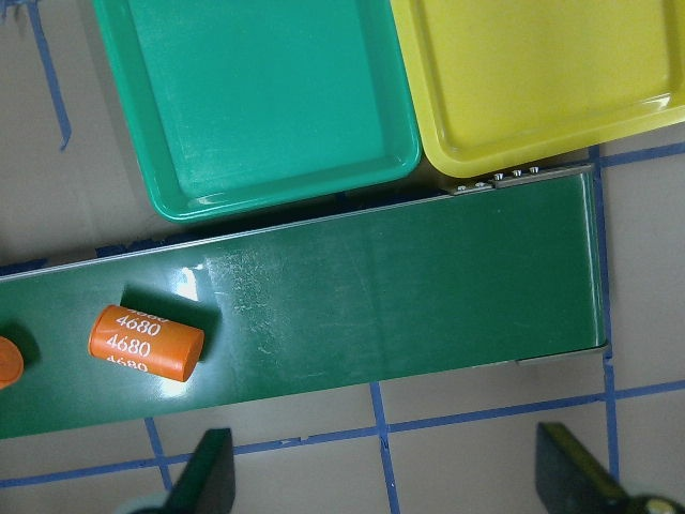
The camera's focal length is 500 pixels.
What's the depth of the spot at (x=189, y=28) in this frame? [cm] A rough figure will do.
44
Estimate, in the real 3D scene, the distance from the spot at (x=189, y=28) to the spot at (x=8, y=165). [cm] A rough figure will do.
22
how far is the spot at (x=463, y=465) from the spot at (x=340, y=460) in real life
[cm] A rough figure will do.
13
